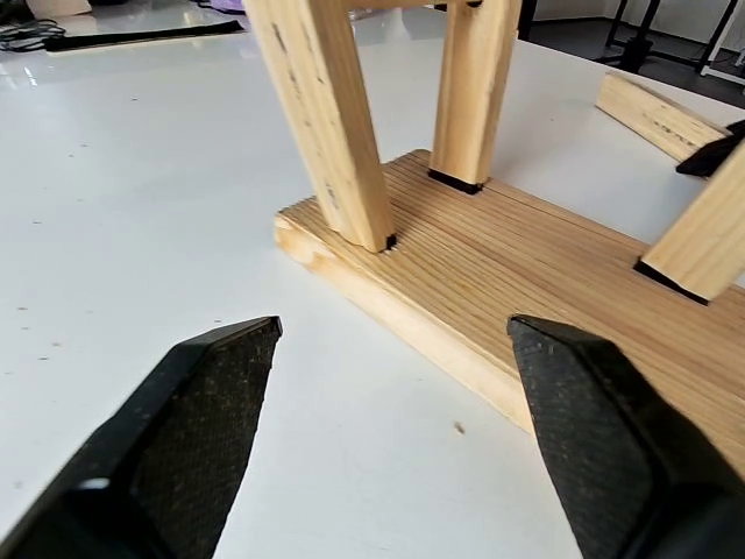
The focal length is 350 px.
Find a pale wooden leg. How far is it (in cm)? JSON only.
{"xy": [482, 32], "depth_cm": 18.7}
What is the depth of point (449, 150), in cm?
23.8
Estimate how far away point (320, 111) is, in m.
0.152
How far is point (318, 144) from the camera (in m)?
0.165
